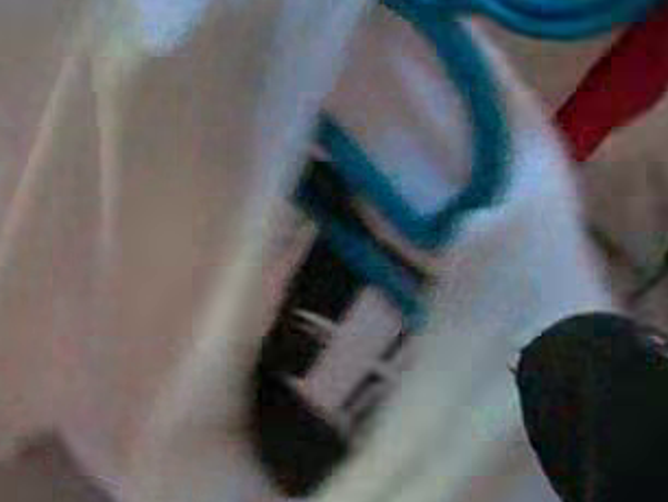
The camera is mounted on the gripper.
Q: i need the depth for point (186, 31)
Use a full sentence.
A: From where the picture was taken, point (186, 31) is about 7.5 in away.
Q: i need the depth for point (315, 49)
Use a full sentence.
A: From where the picture was taken, point (315, 49) is about 8.4 in away.
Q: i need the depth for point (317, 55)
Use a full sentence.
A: From where the picture was taken, point (317, 55) is about 8.4 in away.
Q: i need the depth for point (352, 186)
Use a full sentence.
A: From where the picture was taken, point (352, 186) is about 10.2 in away.
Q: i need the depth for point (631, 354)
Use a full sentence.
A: From where the picture was taken, point (631, 354) is about 3.5 in away.
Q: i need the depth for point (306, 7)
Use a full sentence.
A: From where the picture was taken, point (306, 7) is about 8.2 in away.
